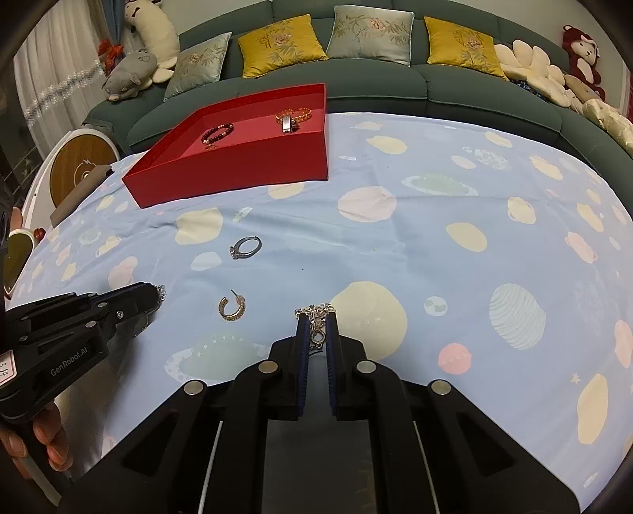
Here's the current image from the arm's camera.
Of the two, the spot at pixel column 215, row 157 and the spot at pixel column 349, row 328, the one nearest the camera is the spot at pixel column 349, row 328.
Comparing the spot at pixel column 377, row 331 with the red tray at column 237, row 173, the nearer to the camera is the spot at pixel column 377, row 331.
From the camera's viewpoint, the farther of the spot at pixel column 205, row 250 and the spot at pixel column 281, row 288 is the spot at pixel column 205, row 250.
